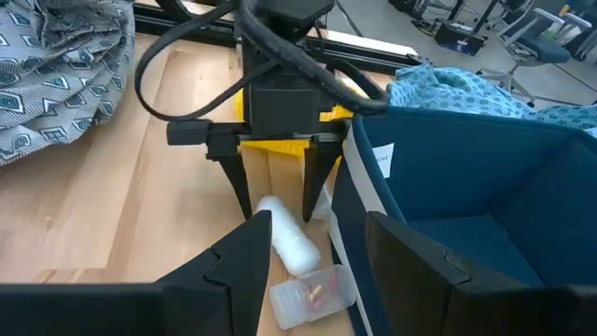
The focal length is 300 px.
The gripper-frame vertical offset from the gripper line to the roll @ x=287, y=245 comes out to 9.4cm down.
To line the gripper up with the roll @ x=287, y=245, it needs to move 1.8cm to the left.
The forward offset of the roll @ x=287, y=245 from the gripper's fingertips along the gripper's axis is 12.4cm.
